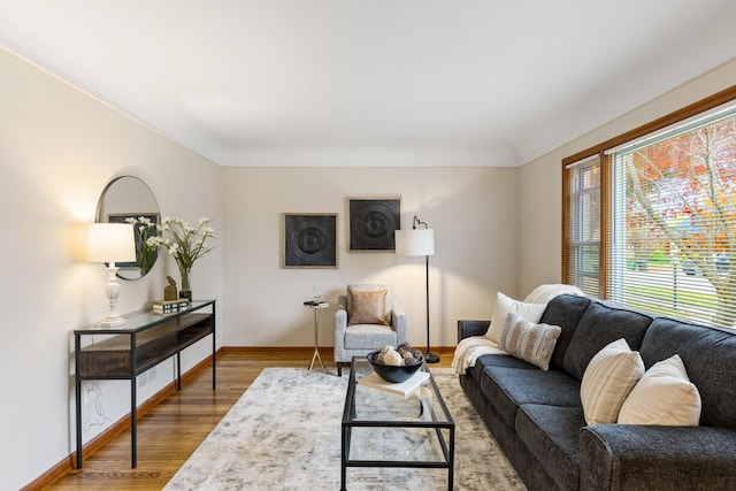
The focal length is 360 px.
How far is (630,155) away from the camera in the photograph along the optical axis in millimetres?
2865

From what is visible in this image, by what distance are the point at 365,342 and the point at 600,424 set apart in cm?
248

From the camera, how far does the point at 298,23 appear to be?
79.0 inches

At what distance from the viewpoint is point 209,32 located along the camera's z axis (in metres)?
2.08

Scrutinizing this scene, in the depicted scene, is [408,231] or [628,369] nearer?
[628,369]

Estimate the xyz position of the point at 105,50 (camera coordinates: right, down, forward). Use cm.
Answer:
(-160, -119, 221)

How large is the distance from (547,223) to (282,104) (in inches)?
119

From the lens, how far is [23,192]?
1998 mm

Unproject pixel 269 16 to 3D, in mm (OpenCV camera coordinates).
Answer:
(-524, -1219, 1940)

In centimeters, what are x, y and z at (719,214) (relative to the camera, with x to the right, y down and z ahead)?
(206, -18, 214)

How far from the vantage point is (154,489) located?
6.74 ft

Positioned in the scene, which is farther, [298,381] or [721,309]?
[298,381]

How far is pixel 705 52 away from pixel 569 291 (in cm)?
189

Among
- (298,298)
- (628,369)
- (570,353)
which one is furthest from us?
(298,298)

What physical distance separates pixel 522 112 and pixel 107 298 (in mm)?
3754

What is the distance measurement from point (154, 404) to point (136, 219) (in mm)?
1605

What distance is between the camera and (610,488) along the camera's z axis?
1.29m

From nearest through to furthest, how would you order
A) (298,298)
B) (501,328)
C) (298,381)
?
(501,328) → (298,381) → (298,298)

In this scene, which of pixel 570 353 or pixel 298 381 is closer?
pixel 570 353

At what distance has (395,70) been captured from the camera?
2562 mm

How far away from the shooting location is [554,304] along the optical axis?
2986 mm

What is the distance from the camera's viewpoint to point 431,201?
4.73m

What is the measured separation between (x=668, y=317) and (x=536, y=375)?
2.72 feet
